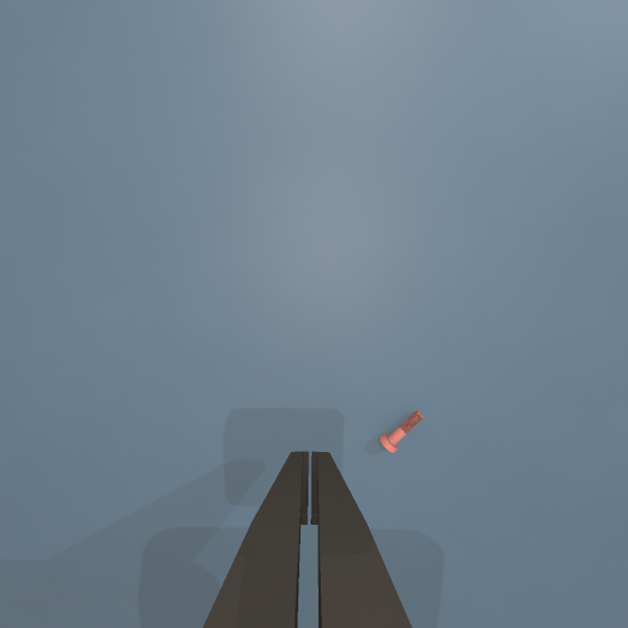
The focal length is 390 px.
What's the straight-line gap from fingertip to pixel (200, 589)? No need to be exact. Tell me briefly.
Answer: About 5 inches.
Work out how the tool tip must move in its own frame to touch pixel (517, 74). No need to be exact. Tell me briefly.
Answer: 3 inches right, 6 inches up and 2 inches forward to get there.
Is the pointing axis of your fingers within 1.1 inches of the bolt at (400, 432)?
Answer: no
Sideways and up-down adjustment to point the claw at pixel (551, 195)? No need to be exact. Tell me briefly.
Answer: That's 4 inches right and 4 inches up.
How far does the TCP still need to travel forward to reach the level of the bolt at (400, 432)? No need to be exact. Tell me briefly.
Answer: About 1 inch.
